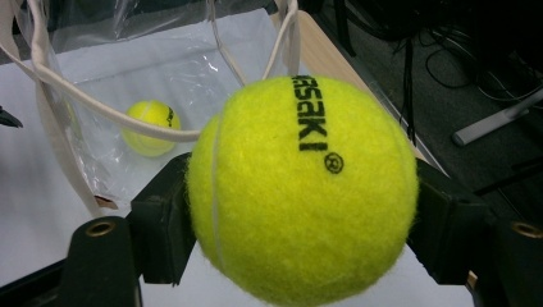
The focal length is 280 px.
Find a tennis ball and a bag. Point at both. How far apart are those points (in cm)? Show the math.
Tennis ball: pixel (302, 183), depth: about 6.1 cm
Bag: pixel (124, 51), depth: about 41.7 cm
Gap across the image: about 27.8 cm
Depth gap = 41.7 - 6.1 = 35.6 cm
Total distance = sqrt(gap across the image^2 + depth gap^2) = sqrt(27.8^2 + 35.6^2) = 45.2 cm
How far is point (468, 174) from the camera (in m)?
1.201
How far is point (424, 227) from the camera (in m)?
0.079
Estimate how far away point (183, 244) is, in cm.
7.8
